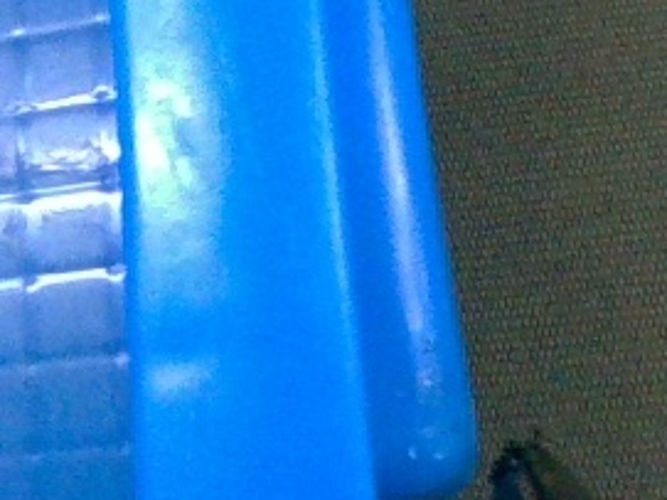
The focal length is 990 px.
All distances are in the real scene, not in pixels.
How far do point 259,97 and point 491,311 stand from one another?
17.4cm

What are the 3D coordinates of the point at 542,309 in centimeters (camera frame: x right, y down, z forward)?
(4.8, 1.4, 23.3)

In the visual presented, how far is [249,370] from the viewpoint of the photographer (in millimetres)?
65

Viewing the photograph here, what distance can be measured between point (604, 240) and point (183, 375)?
7.37 inches

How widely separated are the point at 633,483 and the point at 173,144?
0.601ft

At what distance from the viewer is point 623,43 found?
0.249m

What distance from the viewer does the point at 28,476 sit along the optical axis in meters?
0.221

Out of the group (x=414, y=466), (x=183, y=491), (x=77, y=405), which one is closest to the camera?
(x=183, y=491)

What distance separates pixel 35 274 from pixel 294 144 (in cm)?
17.6

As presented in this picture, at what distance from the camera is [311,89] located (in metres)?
0.067

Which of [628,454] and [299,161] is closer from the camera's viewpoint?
[299,161]

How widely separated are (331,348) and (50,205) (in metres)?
0.179

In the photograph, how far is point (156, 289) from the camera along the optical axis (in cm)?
6.5

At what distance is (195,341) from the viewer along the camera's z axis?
0.065 metres

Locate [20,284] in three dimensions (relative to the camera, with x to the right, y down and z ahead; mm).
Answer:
(-73, 8, 229)

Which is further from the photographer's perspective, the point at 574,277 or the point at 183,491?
the point at 574,277

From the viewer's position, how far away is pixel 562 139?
243 millimetres

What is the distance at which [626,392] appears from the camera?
22.7 centimetres

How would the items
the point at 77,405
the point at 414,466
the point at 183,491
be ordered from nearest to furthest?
1. the point at 183,491
2. the point at 414,466
3. the point at 77,405

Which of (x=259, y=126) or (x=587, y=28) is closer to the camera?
(x=259, y=126)

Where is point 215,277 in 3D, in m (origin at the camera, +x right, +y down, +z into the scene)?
(-0.008, 0.002, 0.065)

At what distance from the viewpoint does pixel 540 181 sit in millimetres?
241
